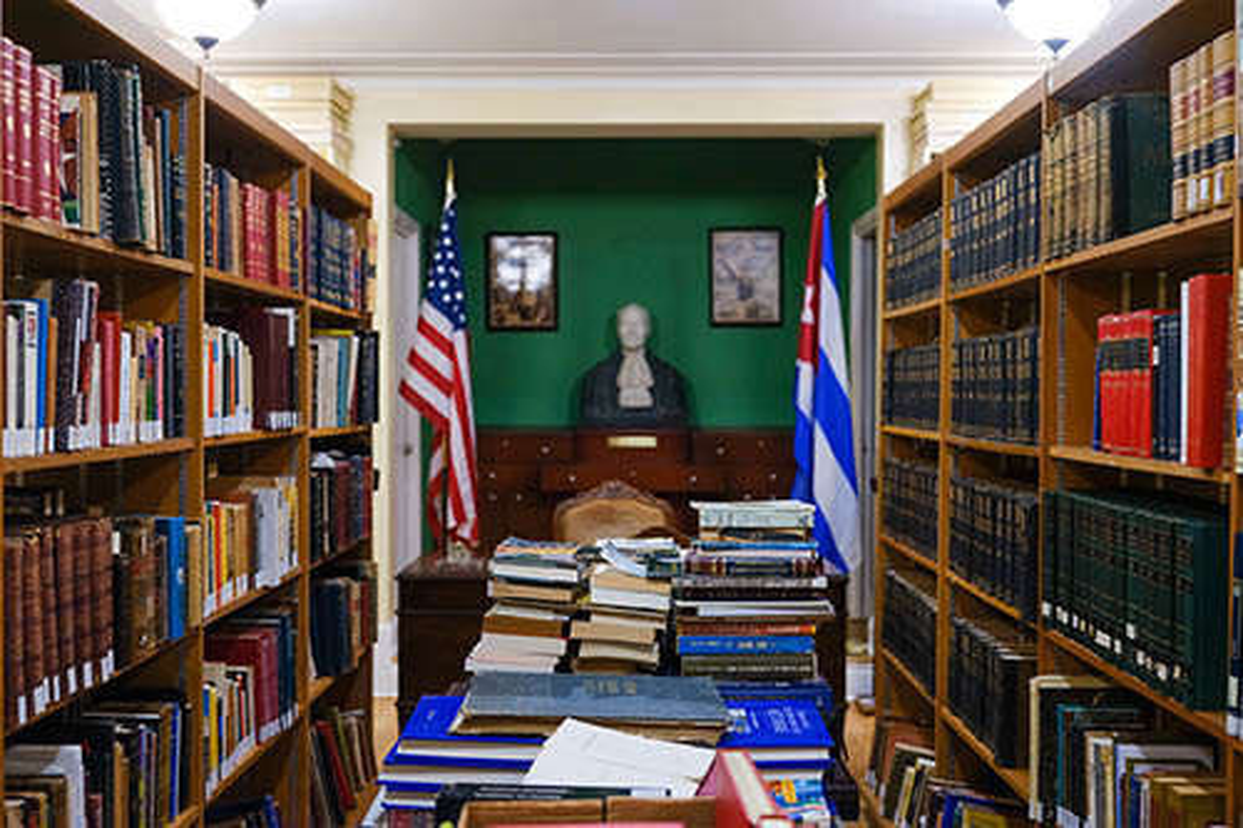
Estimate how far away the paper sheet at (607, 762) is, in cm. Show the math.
Edges: (539, 749), (712, 765)
Actual span ≈ 22.6 cm
Apparent span = √((712 − 539)² + (765 − 749)²) = 174 px
Focal length ≈ 1160 px
Distance from the camera = focal length × actual span / apparent span = 1160 × 22.6 / 174 = 150.7 cm
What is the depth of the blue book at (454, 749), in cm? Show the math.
Edges: (402, 727), (544, 739)
Actual span ≈ 19.6 cm
Apparent span = √((544 − 402)² + (739 − 727)²) = 143 px
Distance from the camera = focal length × actual span / apparent span = 1160 × 19.6 / 143 = 159.0 cm
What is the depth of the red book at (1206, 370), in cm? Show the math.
Edges: (1207, 273), (1205, 469)
Actual span ≈ 29.6 cm
Apparent span = √((1207 − 1205)² + (469 − 273)²) = 196 px
Distance from the camera = focal length × actual span / apparent span = 1160 × 29.6 / 196 = 175.2 cm
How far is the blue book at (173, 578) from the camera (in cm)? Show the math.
Edges: (169, 516), (180, 636)
Actual span ≈ 23.9 cm
Apparent span = √((180 − 169)² + (636 − 516)²) = 121 px
Distance from the camera = focal length × actual span / apparent span = 1160 × 23.9 / 121 = 229.1 cm
